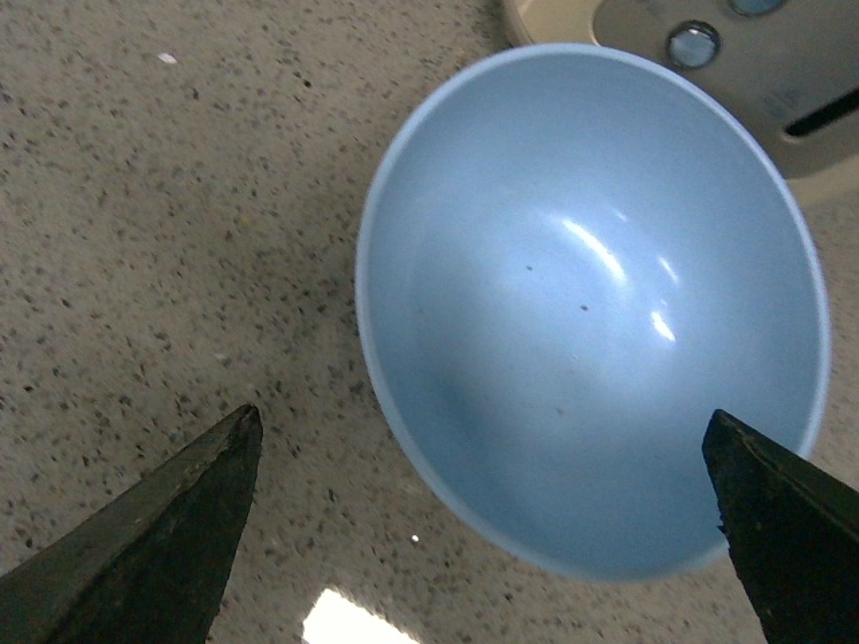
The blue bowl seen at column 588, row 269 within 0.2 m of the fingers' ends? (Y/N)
Y.
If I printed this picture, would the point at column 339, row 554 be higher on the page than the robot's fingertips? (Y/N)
N.
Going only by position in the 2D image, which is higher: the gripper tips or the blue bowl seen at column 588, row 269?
The blue bowl seen at column 588, row 269.
